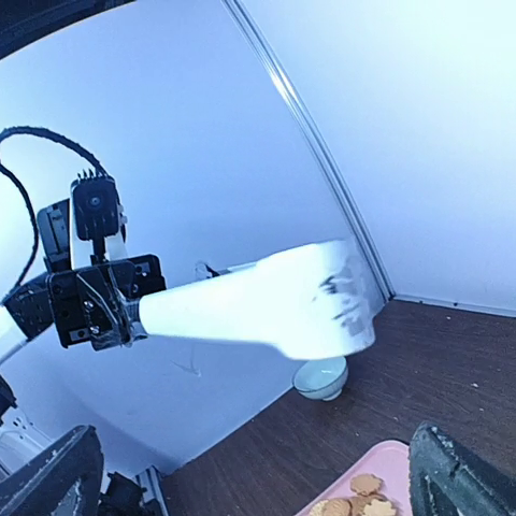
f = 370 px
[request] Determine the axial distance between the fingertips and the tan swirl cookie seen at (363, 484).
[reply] Approx. 19.4 centimetres.
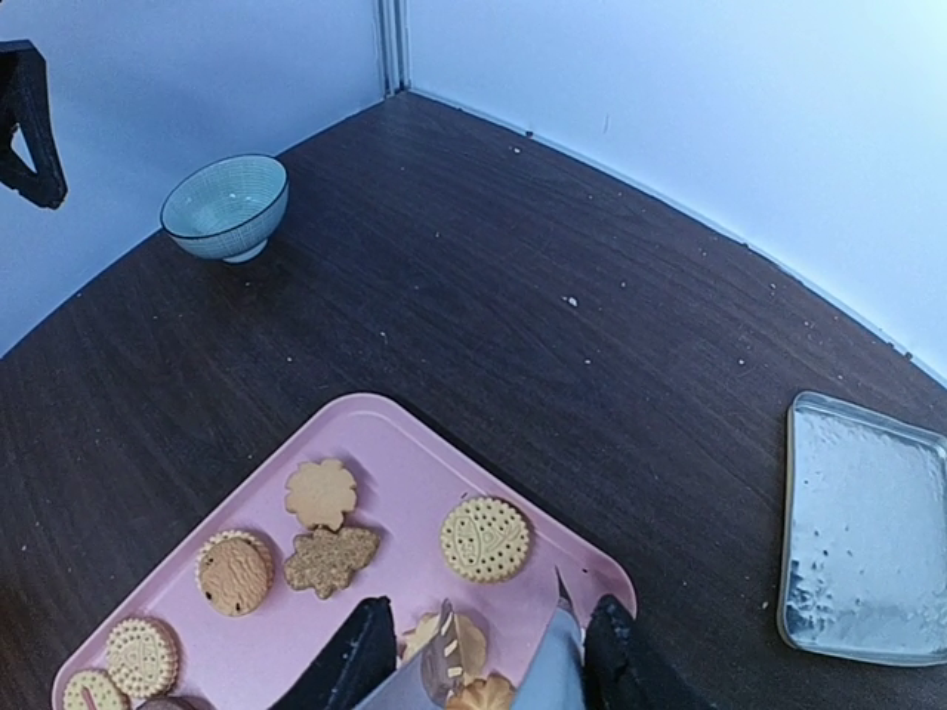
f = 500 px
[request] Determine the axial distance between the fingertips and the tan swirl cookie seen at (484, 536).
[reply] Approx. 13.3 centimetres.
